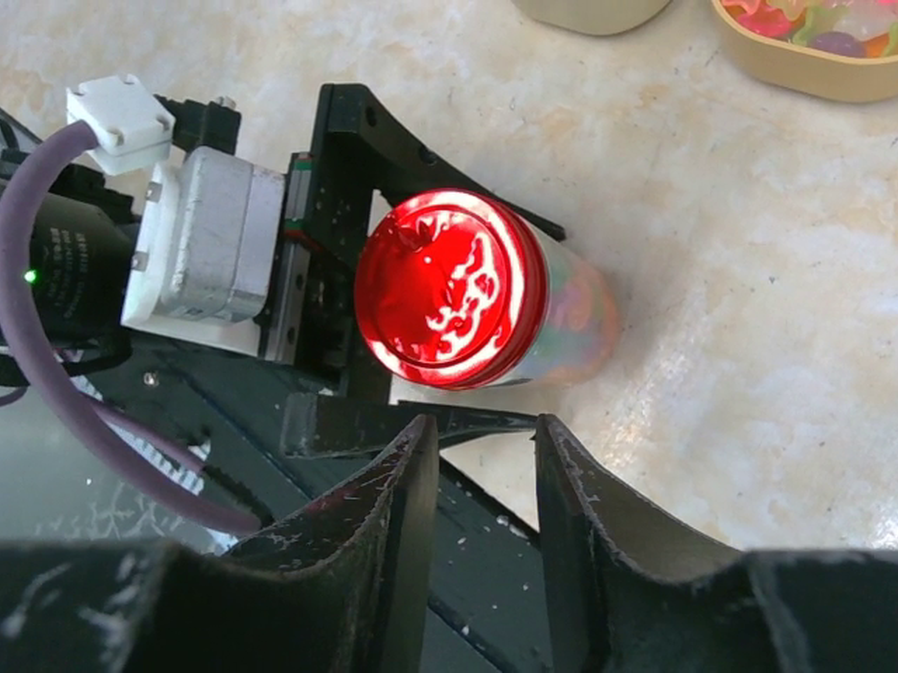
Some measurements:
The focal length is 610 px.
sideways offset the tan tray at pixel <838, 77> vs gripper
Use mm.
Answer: 133 millimeters to the right
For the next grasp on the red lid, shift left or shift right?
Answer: Left
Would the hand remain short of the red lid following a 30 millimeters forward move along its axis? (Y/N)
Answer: Y
